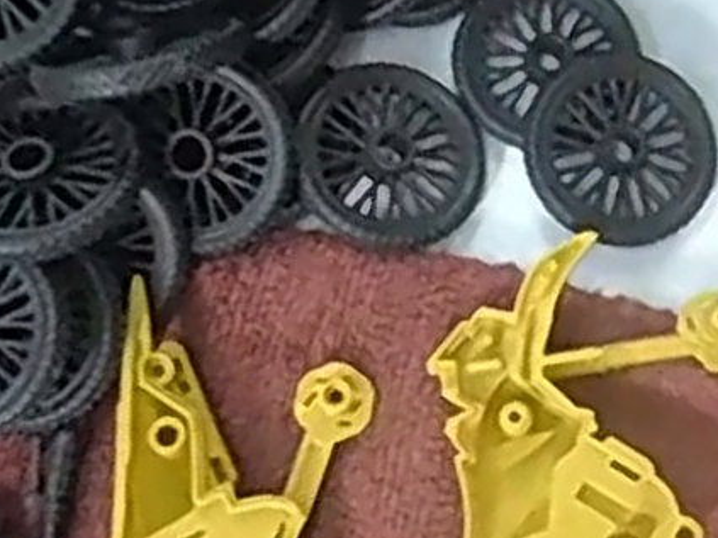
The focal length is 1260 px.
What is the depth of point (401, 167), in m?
0.25
